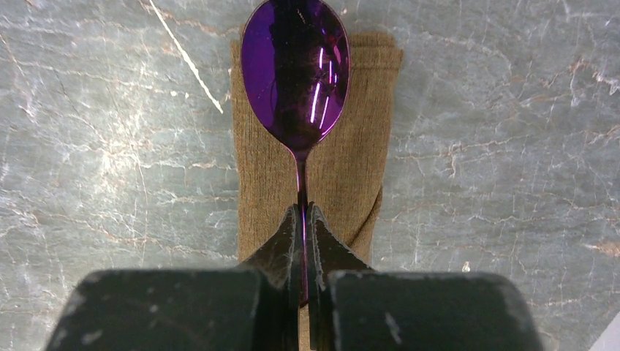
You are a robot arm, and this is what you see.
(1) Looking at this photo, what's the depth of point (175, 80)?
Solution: 17.4 cm.
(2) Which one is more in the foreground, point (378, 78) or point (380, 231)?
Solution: Point (378, 78).
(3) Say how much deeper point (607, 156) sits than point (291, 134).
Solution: 9.4 cm.
